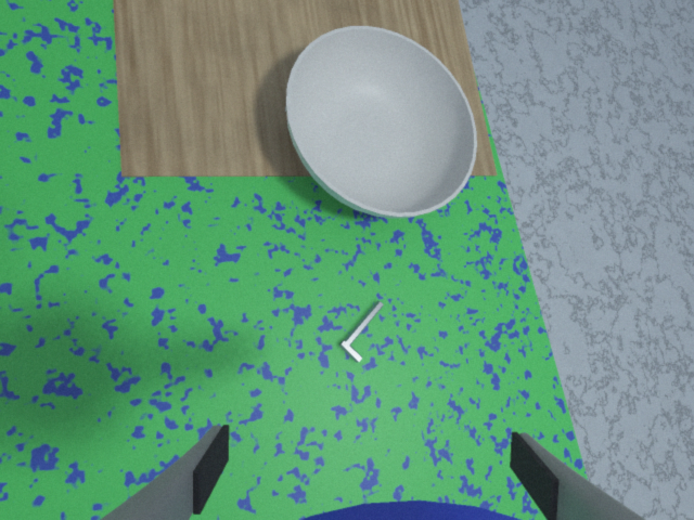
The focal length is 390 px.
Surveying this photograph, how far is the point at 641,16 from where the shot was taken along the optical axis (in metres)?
1.69

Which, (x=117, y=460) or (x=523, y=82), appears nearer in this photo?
(x=117, y=460)

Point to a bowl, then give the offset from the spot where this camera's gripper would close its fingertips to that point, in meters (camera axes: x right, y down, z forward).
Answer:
(380, 122), offset (0.023, -0.193, 0.232)

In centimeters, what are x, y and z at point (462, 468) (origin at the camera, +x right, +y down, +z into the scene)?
(9.7, 17.5, 32.9)

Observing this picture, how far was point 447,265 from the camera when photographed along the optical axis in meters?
0.37

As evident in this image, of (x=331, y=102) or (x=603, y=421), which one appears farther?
(x=603, y=421)

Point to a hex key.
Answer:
[358,330]

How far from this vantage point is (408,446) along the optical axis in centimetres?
31.7

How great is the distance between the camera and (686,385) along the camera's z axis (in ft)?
4.32

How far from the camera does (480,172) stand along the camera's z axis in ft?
1.31

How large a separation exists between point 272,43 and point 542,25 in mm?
1527

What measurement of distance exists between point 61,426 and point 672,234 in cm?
185.4

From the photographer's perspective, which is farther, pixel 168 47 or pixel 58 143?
pixel 168 47

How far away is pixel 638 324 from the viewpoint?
130.0 centimetres

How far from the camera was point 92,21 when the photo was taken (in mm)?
306

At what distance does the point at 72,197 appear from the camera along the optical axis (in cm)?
27.6

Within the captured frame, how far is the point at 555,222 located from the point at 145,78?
1.28 m

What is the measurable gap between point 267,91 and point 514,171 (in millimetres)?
1113

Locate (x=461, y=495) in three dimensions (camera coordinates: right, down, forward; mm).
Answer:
(94, 195, 323)
